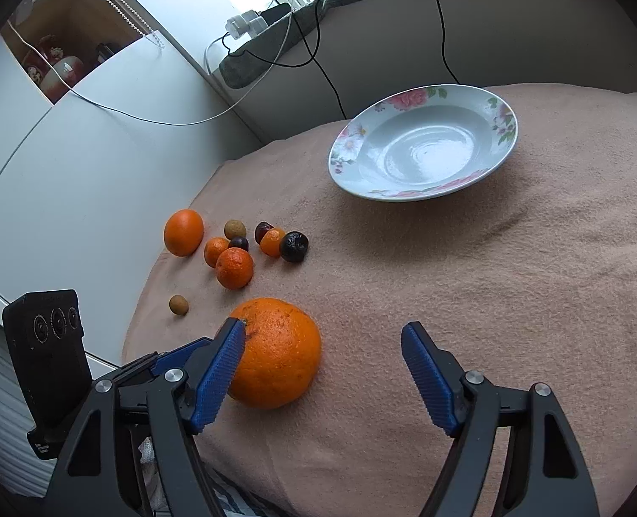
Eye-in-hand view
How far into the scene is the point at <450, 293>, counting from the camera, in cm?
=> 14.1
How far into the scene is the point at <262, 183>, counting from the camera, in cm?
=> 36.2
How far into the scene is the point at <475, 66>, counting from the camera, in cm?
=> 28.5
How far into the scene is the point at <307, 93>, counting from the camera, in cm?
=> 45.4
